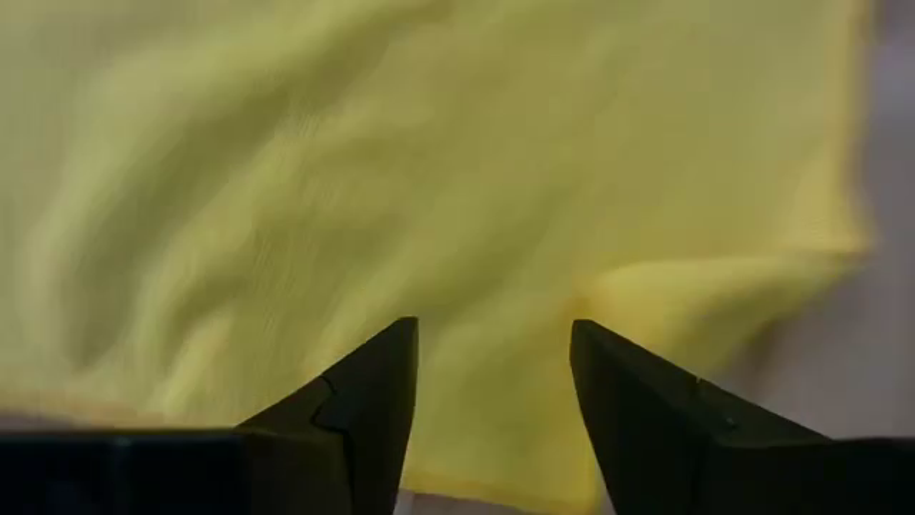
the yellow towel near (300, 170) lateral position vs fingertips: 6 cm to the left
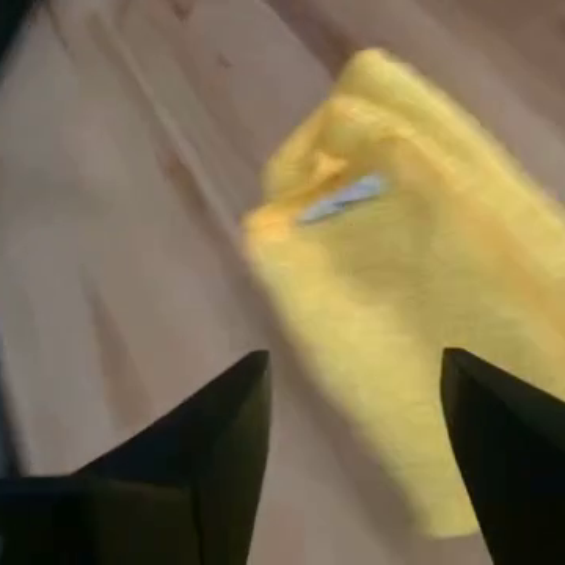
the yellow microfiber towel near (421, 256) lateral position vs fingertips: 3 cm to the right
